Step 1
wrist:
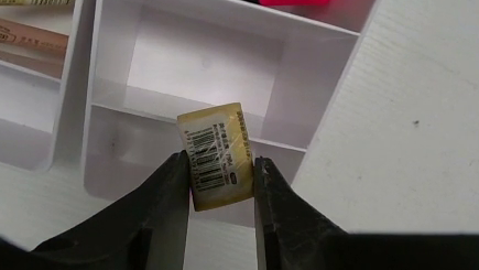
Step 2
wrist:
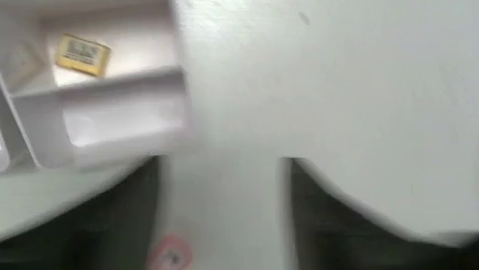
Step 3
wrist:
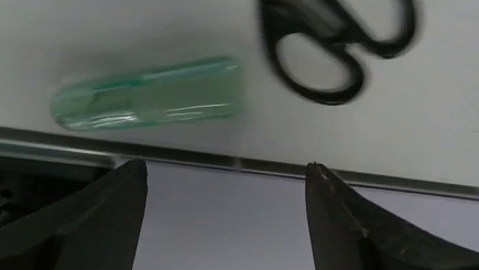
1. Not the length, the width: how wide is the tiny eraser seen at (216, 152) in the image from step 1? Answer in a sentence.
In reality, the tiny eraser seen at (216, 152) in the image from step 1 is 0.020 m wide.
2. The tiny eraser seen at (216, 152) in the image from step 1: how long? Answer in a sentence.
Judging from the image, the tiny eraser seen at (216, 152) in the image from step 1 is about 0.031 m long.
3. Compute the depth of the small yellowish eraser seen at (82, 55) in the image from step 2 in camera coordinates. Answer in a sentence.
From where the picture was taken, the small yellowish eraser seen at (82, 55) in the image from step 2 is about 0.299 m away.
